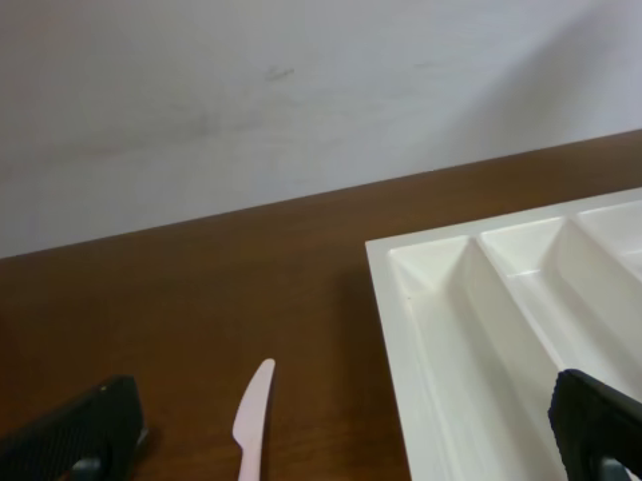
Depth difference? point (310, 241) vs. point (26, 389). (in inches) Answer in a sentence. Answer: Point (310, 241) is more remote from the camera than point (26, 389) by 4.6 inches.
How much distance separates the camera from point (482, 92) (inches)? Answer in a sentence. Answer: Seen from the camera, point (482, 92) lies at a depth of 22.2 inches.
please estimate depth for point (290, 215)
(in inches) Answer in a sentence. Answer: As far as I can tell, point (290, 215) is 23.0 inches from the camera.
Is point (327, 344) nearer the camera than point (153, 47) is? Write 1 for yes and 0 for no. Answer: 1
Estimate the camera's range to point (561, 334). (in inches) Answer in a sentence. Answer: In this image, the depth of point (561, 334) is roughly 12.2 inches.
